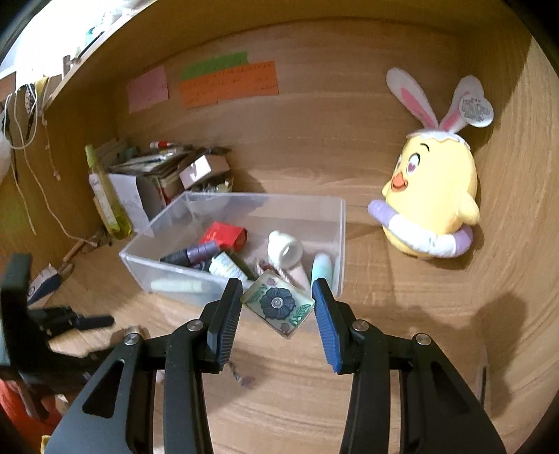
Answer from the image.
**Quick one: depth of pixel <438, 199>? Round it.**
about 19 cm

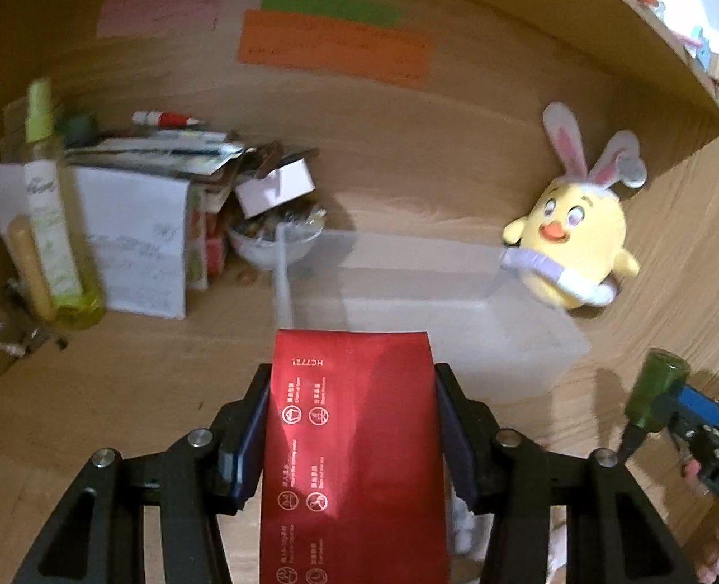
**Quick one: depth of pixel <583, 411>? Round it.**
about 29 cm

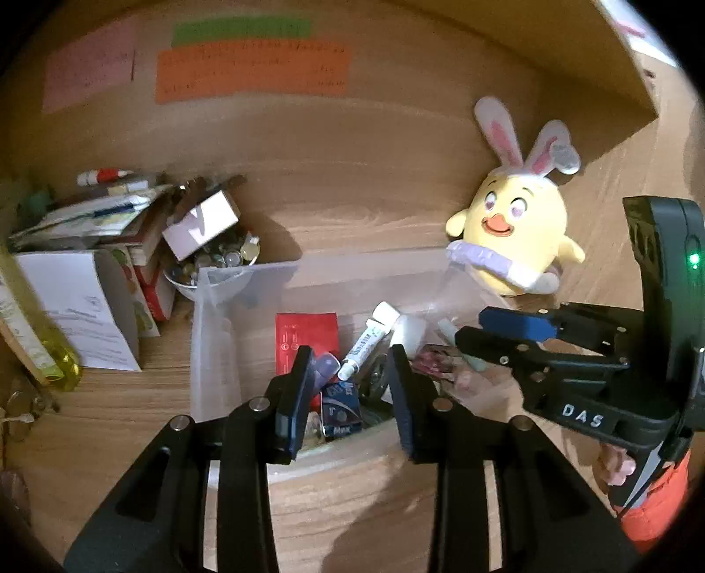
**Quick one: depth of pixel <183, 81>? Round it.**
about 17 cm

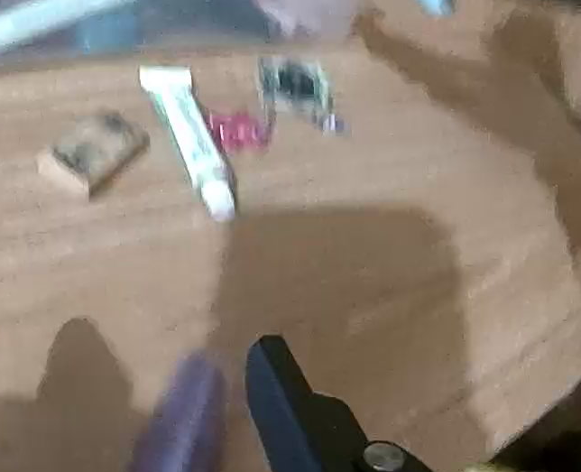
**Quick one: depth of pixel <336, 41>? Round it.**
about 34 cm

